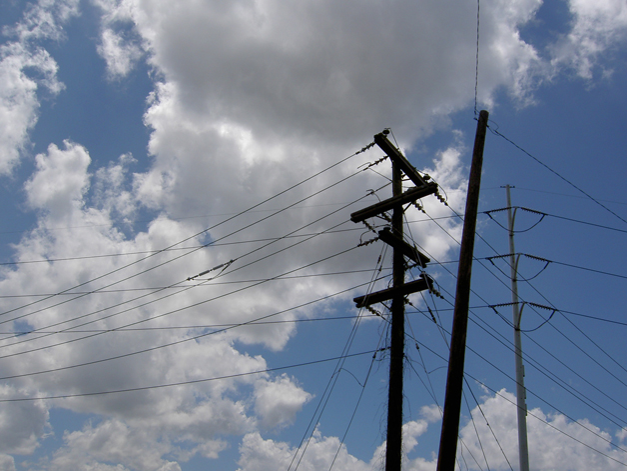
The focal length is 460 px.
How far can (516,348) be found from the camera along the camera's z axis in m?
18.5

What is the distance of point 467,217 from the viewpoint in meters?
8.83

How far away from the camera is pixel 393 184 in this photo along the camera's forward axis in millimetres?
13055

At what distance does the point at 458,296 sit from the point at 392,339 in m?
3.37

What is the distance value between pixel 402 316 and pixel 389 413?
2.32m

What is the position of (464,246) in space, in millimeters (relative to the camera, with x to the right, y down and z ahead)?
(2815, 204, 8594)

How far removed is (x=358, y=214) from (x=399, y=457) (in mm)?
6113

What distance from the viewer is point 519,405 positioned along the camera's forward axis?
17062 mm

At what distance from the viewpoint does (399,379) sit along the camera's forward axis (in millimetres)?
10758

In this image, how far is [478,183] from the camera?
9148 millimetres

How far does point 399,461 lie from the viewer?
10.0 metres

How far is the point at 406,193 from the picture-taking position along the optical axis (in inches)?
486

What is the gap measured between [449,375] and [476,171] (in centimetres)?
406

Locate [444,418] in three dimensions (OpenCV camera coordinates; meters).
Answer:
(2.15, 2.99, 7.55)

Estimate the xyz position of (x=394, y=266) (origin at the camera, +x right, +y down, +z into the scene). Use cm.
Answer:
(216, 82, 1223)

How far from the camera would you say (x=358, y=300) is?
12.6 meters
